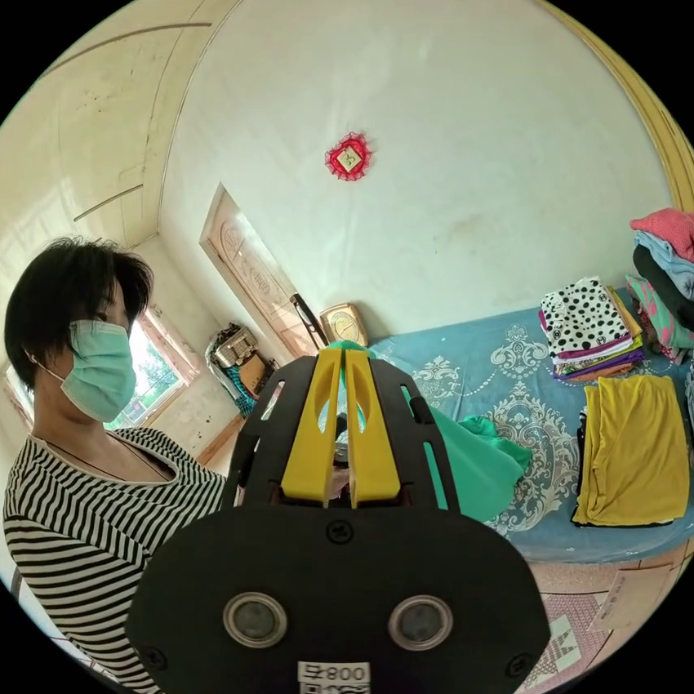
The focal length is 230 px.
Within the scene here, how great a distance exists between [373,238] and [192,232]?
2964 mm

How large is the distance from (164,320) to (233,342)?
1734 millimetres

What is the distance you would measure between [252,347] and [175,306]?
1960mm

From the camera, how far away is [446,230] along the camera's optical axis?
121.7cm

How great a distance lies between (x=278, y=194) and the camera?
1.662 m

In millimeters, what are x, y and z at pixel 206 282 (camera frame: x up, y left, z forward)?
(1143, 2463, 3468)

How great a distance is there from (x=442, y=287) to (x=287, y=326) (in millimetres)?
2245

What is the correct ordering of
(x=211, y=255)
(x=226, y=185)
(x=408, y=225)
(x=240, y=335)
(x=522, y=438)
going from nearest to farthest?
1. (x=522, y=438)
2. (x=408, y=225)
3. (x=226, y=185)
4. (x=211, y=255)
5. (x=240, y=335)

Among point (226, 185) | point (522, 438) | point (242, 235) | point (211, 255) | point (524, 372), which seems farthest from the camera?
point (211, 255)

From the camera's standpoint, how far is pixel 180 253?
3378 mm

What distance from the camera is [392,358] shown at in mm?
1658

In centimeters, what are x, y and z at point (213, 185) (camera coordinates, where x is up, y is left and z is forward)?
(182.4, 148.0, 192.6)

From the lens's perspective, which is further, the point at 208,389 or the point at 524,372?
the point at 208,389

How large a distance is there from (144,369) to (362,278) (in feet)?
13.934

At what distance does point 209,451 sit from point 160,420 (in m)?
1.131

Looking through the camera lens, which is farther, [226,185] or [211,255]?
[211,255]

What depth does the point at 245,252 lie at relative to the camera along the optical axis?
2.575m

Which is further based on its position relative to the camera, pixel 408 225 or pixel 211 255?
pixel 211 255

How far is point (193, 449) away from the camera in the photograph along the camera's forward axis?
354.3 centimetres

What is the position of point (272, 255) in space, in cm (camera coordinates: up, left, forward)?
(95.8, 77.1, 219.0)

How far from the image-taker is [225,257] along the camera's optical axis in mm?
2874

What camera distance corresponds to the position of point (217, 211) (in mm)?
2332

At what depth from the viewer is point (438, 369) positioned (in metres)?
1.287
